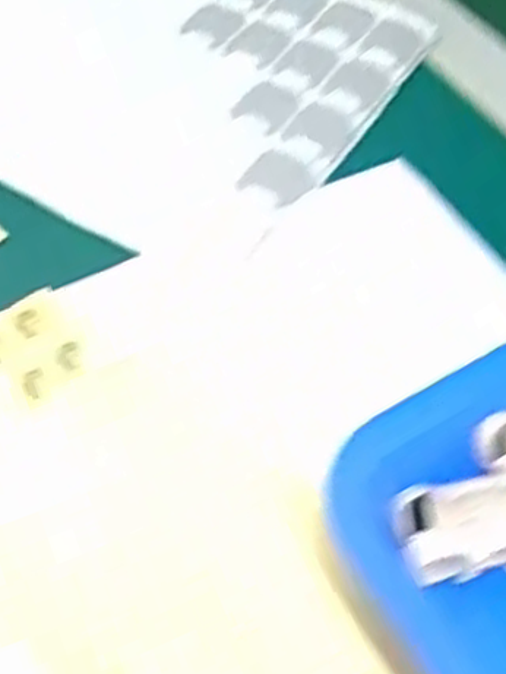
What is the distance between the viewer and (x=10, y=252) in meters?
0.399

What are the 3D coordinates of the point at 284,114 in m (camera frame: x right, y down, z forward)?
(0.014, -0.100, 0.458)

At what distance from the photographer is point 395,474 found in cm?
32.9

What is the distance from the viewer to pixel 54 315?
1.249 feet

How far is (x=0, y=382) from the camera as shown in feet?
1.175

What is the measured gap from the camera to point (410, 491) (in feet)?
1.083

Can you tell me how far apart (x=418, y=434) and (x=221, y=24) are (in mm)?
255

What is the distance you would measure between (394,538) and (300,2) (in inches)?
11.73

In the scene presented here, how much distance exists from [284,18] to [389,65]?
59 mm

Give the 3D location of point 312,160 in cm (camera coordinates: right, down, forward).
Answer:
(2.5, -7.6, 43.8)

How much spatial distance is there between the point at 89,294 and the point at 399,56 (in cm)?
20.2

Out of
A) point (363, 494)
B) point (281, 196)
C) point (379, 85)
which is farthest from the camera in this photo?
point (379, 85)

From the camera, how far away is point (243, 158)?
1.430 feet

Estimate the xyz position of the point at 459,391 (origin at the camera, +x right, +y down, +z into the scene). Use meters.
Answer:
(0.068, 0.018, 0.340)

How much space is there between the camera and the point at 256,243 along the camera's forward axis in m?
0.410

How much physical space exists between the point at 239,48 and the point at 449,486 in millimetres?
248

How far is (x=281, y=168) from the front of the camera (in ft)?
1.425

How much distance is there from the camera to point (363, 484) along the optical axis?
0.322 metres

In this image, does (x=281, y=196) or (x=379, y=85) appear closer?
(x=281, y=196)

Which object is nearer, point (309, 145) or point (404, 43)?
point (309, 145)

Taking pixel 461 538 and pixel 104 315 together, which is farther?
pixel 104 315

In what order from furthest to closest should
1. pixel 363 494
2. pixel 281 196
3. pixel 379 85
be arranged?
1. pixel 379 85
2. pixel 281 196
3. pixel 363 494

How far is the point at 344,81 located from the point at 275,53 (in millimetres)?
36
